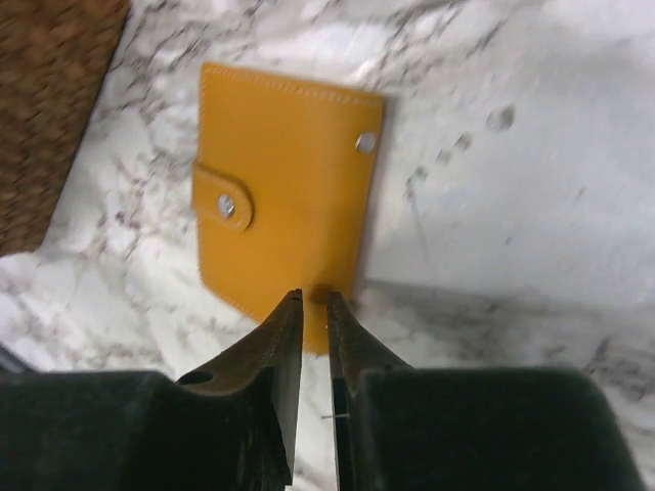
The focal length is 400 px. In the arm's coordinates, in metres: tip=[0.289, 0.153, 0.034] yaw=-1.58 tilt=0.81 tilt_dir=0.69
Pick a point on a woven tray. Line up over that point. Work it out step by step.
Woven tray: pixel (57, 43)
Where the gripper would land: (327, 293)
Gap right in the image ≈ -0.134 m
Gap up in the image ≈ 0.103 m
Image right, in the arm's axes = (cos(yaw), sin(yaw)) = (cos(-1.58), sin(-1.58)) = (-0.009, -1.000)
Image up, in the arm's axes = (-sin(yaw), cos(yaw)) = (1.000, -0.009)
Move = gap right · image right + gap up · image up = -0.134 · (-0.009, -1.000) + 0.103 · (1.000, -0.009) = (0.104, 0.133) m
Goal = tip + move = (0.289, 0.153) + (0.104, 0.133) = (0.393, 0.286) m
Length of the move = √(0.104² + 0.133²) = 0.169 m
Lined up already (within 0.02 m)? 0.169 ≥ 0.02, so no
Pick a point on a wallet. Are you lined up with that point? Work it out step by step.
Wallet: pixel (288, 143)
Where the gripper would land: (327, 293)
Gap right in the image ≈ -0.013 m
Gap up in the image ≈ 0.057 m
Image right, in the arm's axes = (cos(yaw), sin(yaw)) = (cos(-1.58), sin(-1.58)) = (-0.009, -1.000)
Image up, in the arm's axes = (-sin(yaw), cos(yaw)) = (1.000, -0.009)
Move = gap right · image right + gap up · image up = -0.013 · (-0.009, -1.000) + 0.057 · (1.000, -0.009) = (0.057, 0.012) m
Goal = tip + move = (0.289, 0.153) + (0.057, 0.012) = (0.346, 0.165) m
Length of the move = √(0.057² + 0.012²) = 0.058 m
Lined up (within 0.02 m)? 0.058 ≥ 0.02, so no
